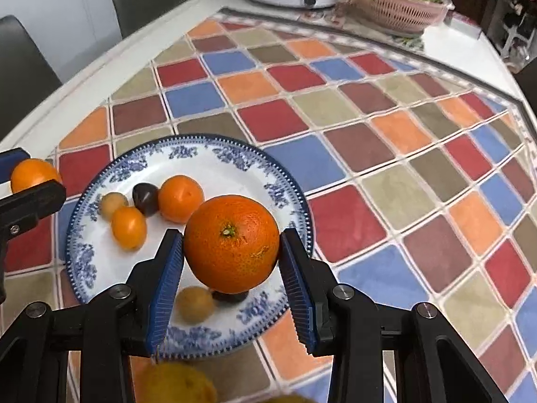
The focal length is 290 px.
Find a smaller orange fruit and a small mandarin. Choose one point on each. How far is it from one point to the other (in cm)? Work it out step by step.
Smaller orange fruit: at (128, 227), depth ≈ 22.4 cm
Small mandarin: at (180, 198), depth ≈ 23.5 cm
Gap in the image plane ≈ 4.8 cm
Depth gap = 23.5 - 22.4 = 1.1 cm
Total distance = √(gap in the image plane² + depth gap²) = √(4.8² + 1.1²) = 4.9 cm
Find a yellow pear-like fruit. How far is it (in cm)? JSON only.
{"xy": [177, 394], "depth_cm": 12.7}
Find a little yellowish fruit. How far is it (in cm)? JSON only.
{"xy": [113, 204], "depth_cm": 24.3}
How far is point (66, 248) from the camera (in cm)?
22.4
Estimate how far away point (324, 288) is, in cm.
7.5
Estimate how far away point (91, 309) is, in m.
0.063
